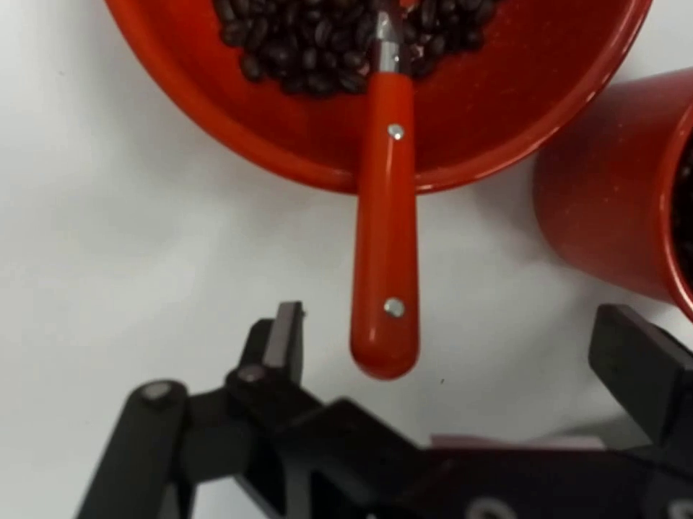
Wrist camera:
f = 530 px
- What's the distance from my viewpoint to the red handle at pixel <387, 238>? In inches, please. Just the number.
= 5.0
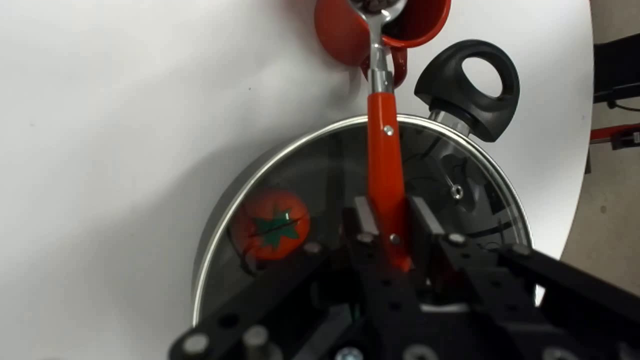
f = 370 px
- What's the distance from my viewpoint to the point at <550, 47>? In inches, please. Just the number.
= 17.2
